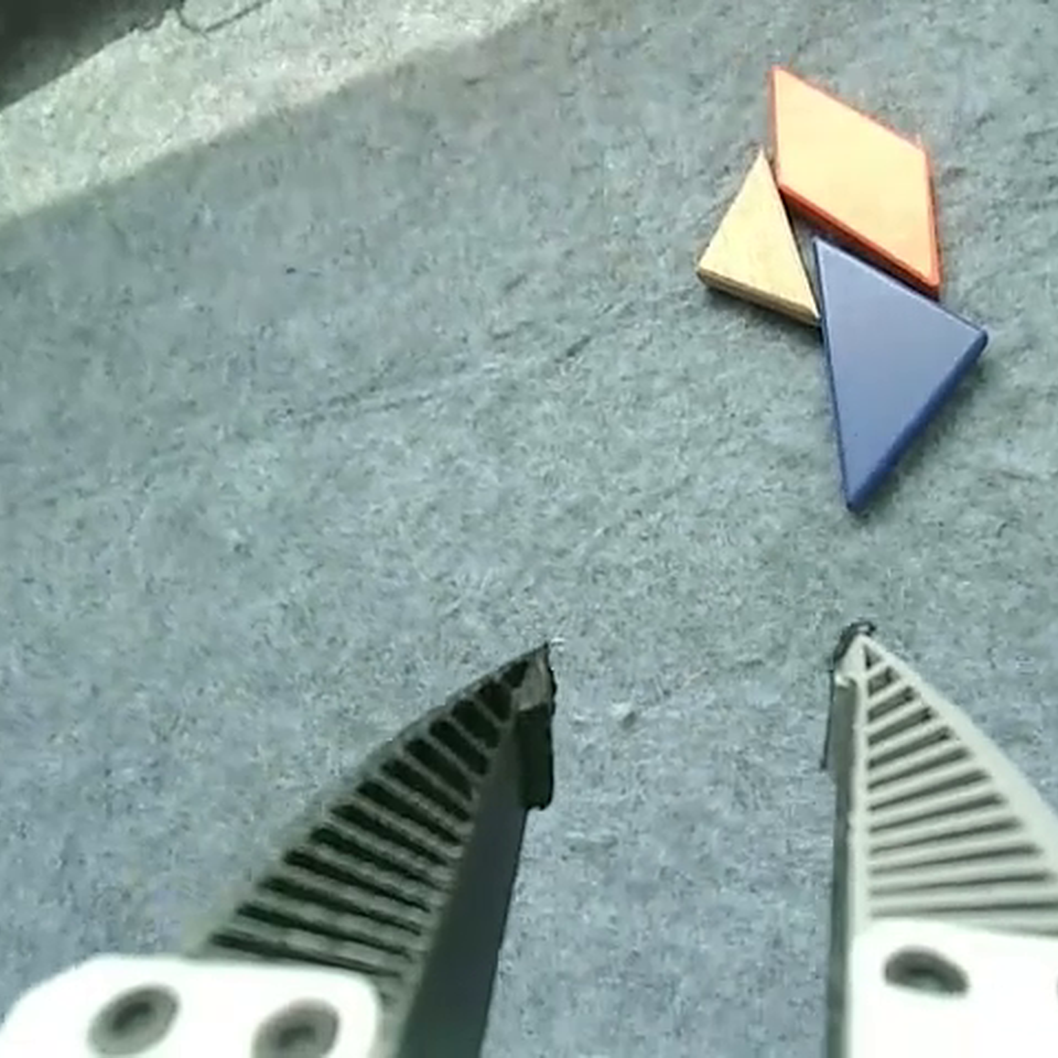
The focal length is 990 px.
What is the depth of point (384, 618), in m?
0.260
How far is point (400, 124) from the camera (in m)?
0.293
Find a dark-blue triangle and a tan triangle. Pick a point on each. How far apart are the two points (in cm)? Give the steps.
Dark-blue triangle: at (900, 351), depth ≈ 21.9 cm
Tan triangle: at (748, 263), depth ≈ 23.4 cm
Difference in the image plane ≈ 3.9 cm
Depth difference = 23.4 − 21.9 = 1.5 cm
Distance = √(difference in the image plane² + depth difference²) = √(3.9² + 1.5²) = 4.2 cm
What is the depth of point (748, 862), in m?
0.212
